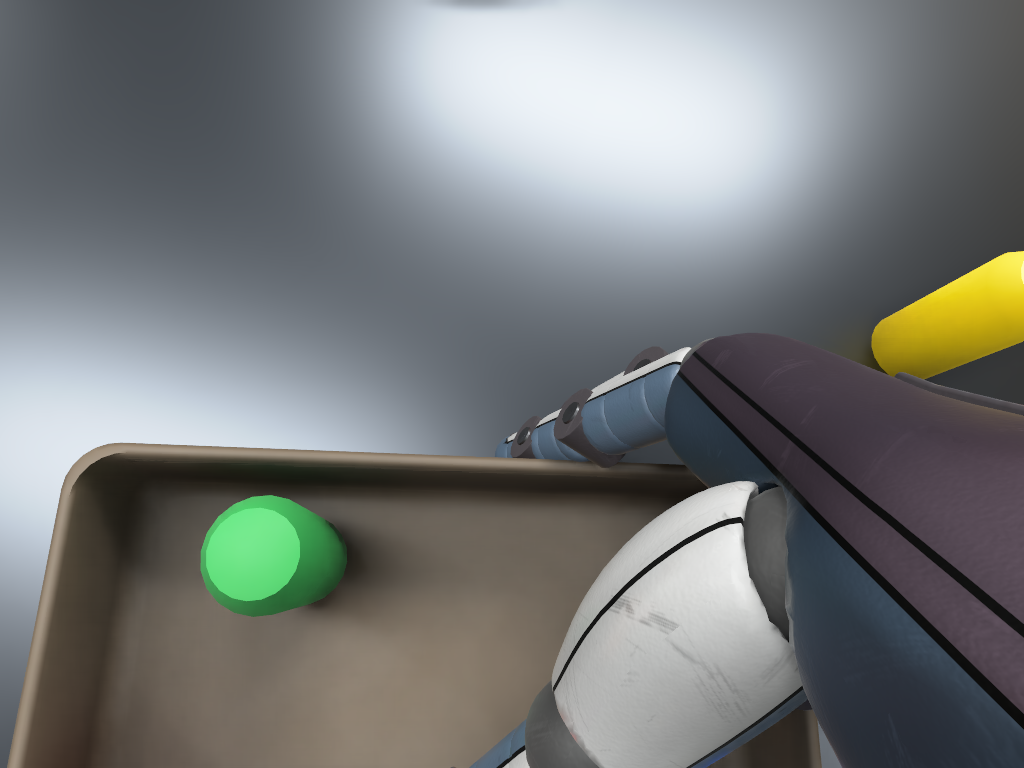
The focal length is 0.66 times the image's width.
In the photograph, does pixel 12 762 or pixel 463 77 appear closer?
pixel 12 762

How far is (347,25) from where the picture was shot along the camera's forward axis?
0.715ft

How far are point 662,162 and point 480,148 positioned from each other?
59 millimetres

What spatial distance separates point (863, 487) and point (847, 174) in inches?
7.84

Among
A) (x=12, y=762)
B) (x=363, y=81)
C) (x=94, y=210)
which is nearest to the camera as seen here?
(x=12, y=762)

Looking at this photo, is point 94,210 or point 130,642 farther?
point 94,210

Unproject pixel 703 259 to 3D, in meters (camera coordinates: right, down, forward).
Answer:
(0.060, -0.039, 0.212)

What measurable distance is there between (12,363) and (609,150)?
0.591ft

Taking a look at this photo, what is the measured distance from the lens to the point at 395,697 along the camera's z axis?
165 millimetres

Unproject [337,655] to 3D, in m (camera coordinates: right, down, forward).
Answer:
(-0.043, 0.066, 0.166)

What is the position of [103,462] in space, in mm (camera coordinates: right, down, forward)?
(-86, 17, 143)

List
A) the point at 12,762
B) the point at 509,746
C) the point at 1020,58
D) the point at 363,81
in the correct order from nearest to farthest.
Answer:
the point at 509,746 → the point at 12,762 → the point at 363,81 → the point at 1020,58

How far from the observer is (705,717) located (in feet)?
0.243

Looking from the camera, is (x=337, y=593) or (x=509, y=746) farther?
(x=337, y=593)

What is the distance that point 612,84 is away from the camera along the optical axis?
0.225m

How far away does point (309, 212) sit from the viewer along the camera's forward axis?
7.84 inches

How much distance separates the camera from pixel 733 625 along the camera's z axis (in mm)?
71

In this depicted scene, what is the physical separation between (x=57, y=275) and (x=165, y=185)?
3.8cm

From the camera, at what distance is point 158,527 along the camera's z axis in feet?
0.553

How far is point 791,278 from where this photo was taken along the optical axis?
0.704ft

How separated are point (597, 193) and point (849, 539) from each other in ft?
0.555

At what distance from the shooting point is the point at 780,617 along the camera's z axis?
2.79 inches

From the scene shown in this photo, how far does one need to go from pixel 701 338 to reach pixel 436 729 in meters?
0.129
